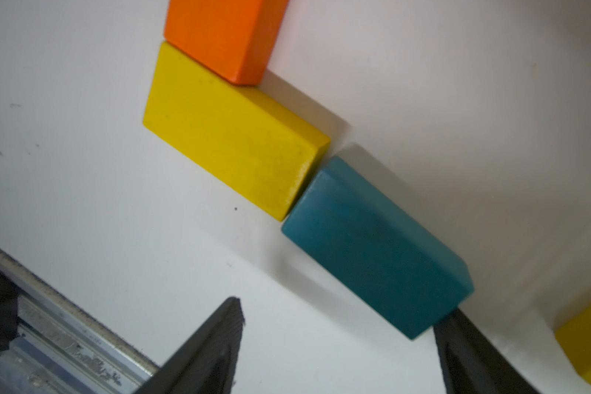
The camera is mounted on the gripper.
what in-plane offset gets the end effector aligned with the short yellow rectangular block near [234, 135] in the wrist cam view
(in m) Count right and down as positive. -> (-0.033, -0.062)
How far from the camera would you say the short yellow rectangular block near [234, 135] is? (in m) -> 0.081
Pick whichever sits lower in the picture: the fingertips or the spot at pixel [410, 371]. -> the spot at pixel [410, 371]
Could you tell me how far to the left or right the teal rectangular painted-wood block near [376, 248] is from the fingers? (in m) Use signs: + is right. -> 0.013
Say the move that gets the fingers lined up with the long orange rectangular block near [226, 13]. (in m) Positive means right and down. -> (-0.031, -0.095)
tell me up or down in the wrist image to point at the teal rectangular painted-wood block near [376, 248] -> up
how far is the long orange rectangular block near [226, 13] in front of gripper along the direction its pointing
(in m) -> 0.021
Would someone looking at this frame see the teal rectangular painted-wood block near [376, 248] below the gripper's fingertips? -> no
